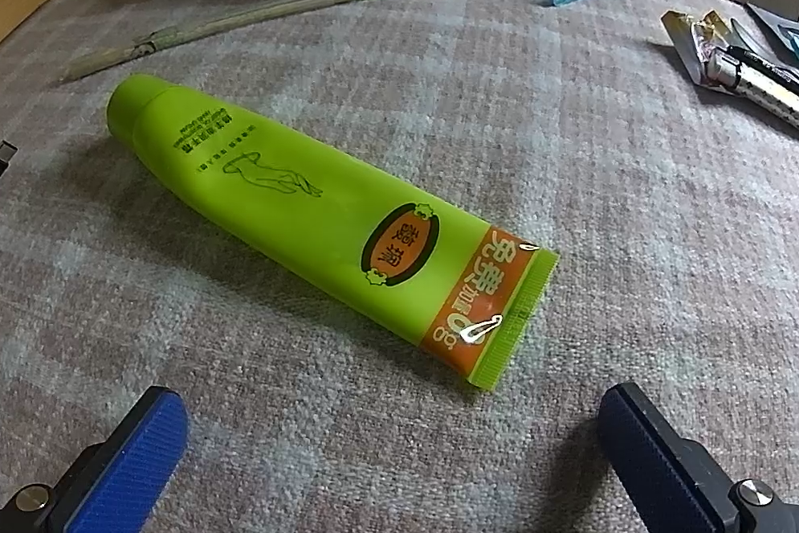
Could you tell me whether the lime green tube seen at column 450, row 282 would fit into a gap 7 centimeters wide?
yes
